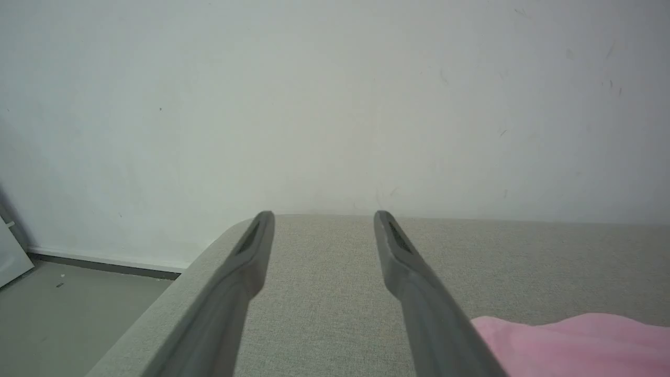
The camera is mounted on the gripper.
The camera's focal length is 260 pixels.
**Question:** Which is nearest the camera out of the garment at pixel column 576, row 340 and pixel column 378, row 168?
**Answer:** the garment at pixel column 576, row 340

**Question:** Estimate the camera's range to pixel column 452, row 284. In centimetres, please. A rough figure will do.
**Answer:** 29 centimetres

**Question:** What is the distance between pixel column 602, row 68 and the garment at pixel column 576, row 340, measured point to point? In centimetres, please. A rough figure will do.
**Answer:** 46 centimetres

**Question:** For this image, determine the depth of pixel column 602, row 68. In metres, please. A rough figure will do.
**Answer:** 0.40 metres

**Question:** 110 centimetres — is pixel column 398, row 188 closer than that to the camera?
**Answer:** yes

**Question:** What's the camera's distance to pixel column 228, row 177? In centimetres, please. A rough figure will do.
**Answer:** 67 centimetres

